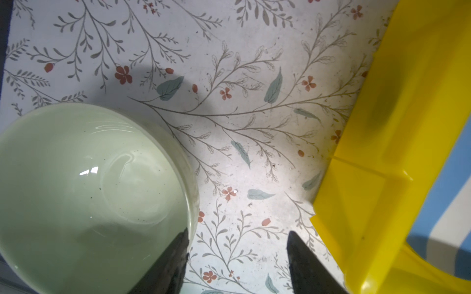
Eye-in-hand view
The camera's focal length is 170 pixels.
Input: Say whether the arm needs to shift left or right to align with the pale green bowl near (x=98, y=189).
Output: Left
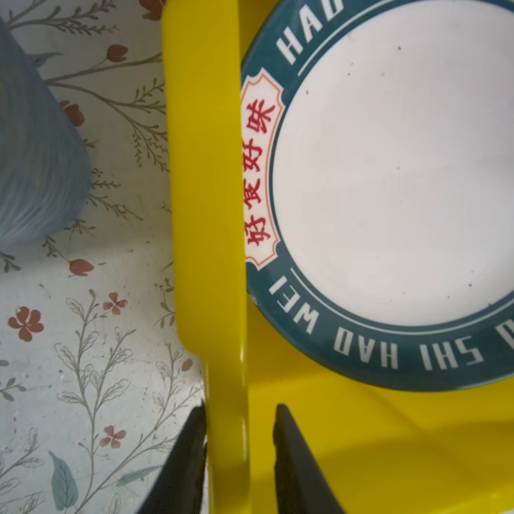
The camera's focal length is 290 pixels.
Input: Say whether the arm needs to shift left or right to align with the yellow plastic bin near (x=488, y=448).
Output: Right
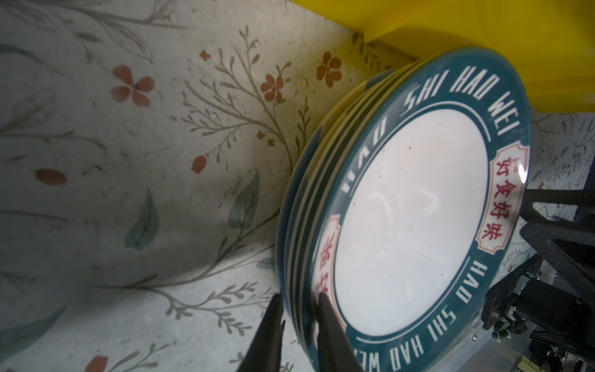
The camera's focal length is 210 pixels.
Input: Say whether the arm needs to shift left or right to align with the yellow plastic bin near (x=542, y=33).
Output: Right
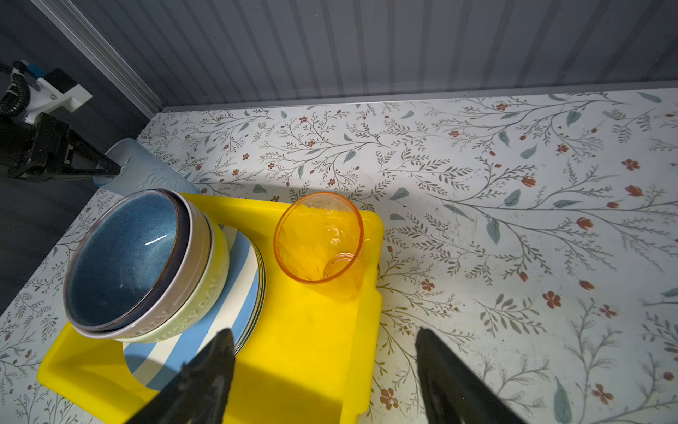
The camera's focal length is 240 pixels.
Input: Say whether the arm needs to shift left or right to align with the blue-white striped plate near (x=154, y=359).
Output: Left
